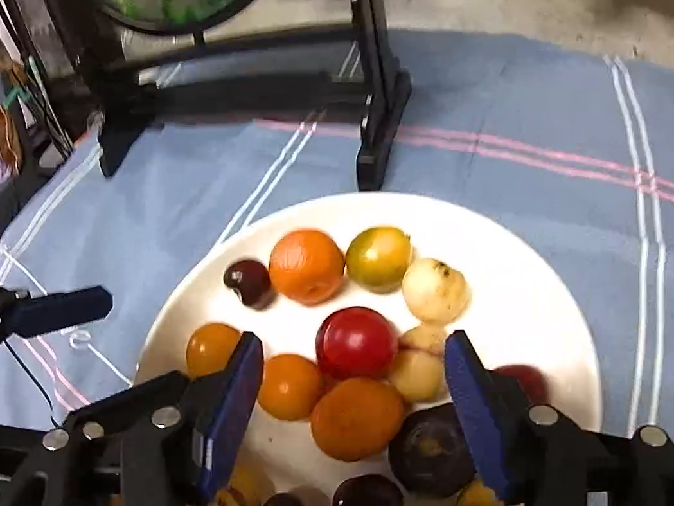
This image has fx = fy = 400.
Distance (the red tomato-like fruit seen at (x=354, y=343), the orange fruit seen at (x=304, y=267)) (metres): 0.056
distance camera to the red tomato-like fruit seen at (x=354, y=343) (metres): 0.190
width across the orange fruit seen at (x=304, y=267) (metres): 0.045
